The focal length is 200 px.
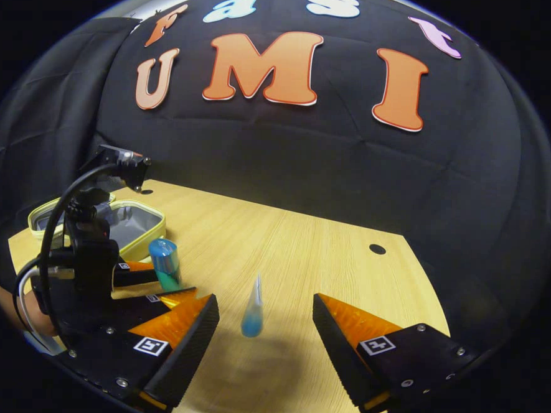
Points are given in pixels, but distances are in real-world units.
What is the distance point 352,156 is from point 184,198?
54.9 cm

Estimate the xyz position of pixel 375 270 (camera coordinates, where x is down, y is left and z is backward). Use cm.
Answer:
(16.6, -23.2, -39.8)

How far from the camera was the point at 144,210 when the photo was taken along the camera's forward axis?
411mm

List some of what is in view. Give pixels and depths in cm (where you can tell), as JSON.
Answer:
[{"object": "case", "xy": [130, 226], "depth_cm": 41.7}, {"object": "black cable", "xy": [47, 249]}, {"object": "tube", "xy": [252, 309]}, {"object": "bottle", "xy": [165, 264], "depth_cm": 20.0}]

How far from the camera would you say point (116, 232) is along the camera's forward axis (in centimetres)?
38.1

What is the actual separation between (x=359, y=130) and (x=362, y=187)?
0.18 meters

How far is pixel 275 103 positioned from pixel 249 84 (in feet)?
0.34

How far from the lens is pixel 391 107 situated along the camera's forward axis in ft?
1.29

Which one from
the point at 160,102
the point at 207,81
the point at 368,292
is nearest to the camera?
the point at 368,292

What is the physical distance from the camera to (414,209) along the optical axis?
506mm

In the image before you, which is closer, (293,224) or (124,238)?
(124,238)

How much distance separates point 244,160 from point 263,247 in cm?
31.4

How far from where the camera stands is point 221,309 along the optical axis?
10.66 inches

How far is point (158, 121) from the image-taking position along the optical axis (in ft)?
1.96

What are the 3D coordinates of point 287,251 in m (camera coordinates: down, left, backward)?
(0.116, -0.028, -0.444)

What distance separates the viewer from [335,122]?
18.27 inches

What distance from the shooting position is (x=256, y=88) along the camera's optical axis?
1.529 feet

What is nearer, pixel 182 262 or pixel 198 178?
pixel 182 262
